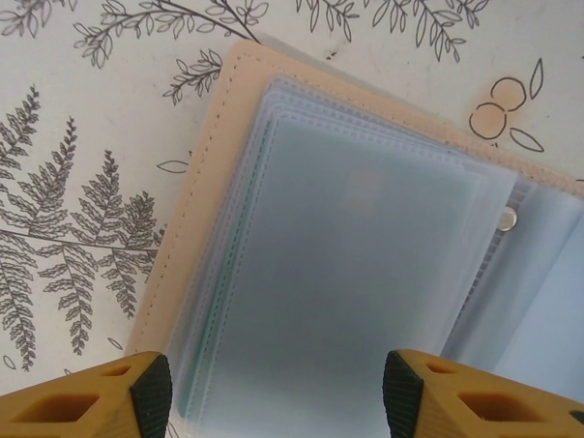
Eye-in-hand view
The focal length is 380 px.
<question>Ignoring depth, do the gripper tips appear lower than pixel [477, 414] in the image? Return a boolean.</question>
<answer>False.</answer>
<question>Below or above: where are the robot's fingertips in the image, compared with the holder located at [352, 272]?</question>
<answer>Below.</answer>
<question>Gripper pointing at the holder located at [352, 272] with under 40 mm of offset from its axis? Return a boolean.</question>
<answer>True</answer>
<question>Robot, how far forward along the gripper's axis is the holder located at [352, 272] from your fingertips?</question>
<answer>1.6 cm.</answer>
